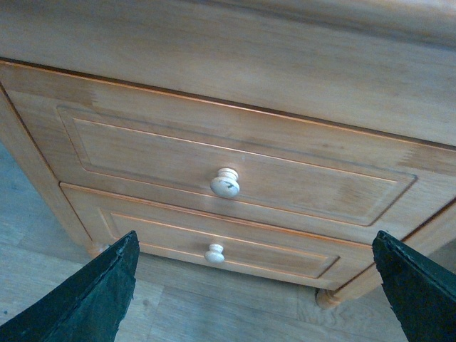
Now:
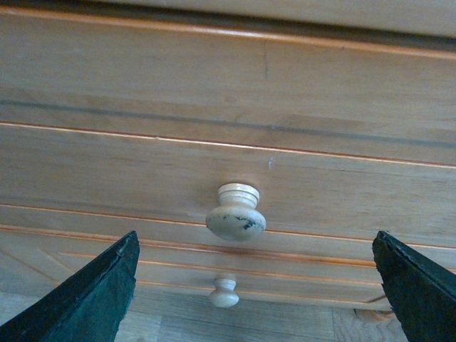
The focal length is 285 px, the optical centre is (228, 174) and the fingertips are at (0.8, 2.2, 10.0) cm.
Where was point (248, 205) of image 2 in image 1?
[231, 178]
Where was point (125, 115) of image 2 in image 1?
[181, 130]
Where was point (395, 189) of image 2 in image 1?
[303, 178]
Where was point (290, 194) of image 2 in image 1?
[253, 177]
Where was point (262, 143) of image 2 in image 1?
[239, 148]
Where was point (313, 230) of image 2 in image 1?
[269, 203]
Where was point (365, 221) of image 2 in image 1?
[294, 198]
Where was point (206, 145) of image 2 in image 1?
[214, 147]
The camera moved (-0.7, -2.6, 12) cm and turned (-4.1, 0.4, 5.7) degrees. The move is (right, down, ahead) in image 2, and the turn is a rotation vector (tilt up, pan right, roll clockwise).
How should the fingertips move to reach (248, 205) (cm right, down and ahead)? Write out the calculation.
In image 1: (231, 178)
Lens distortion: small
Without the rotation = (231, 178) rotated by (4.1, -0.4, -5.7) degrees = (228, 157)
Parallax in y = 157 - 205 = -48 px
Pixels from centre = 157 - 174 = -17 px
Depth = (focal length × move down - pixels from centre × move ahead) / parallax = (285 × (-2.6) - (-17) × 12) / (-48) = (-741 - (-204)) / (-48) = -537 / (-48) = 11.2 cm
Right of the camera = (x - centre x) × depth / focal length = (248 - 228) × 11.2 / 285 = 0.8 cm
Down from the camera = (y - centre y) × depth / focal length = (205 - 174) × 11.2 / 285 = 1.2 cm
Offset = (right, down, depth) - fingertips = (0.8, 1.2, 11.2) - (0.8, 2.2, 10.0) = (0.0, -1.0, 1.2) cm
Between the fingers? no
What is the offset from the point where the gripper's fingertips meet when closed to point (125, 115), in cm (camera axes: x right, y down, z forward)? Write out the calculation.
In image 1: (181, 130)
Lens distortion: small
Without the rotation = (181, 130) rotated by (4.1, -0.4, -5.7) degrees = (173, 114)
Parallax in x = 173 - 125 = 48 px
Pixels from centre = 173 - 228 = -55 px
Depth = (focal length × move right - pixels from centre × move ahead) / parallax = (285 × (-0.7) - (-55) × 12) / 48 = (-199.5 - (-660)) / 48 = 460.5 / 48 = 9.6 cm
Right of the camera = (x - centre x) × depth / focal length = (125 - 228) × 9.6 / 285 = -3.5 cm
Down from the camera = (y - centre y) × depth / focal length = (115 - 174) × 9.6 / 285 = -2.0 cm
Offset = (right, down, depth) - fingertips = (-3.5, -2.0, 9.6) - (0.8, 2.2, 10.0) = (-4.3, -4.2, -0.4) cm
Between the fingers? no
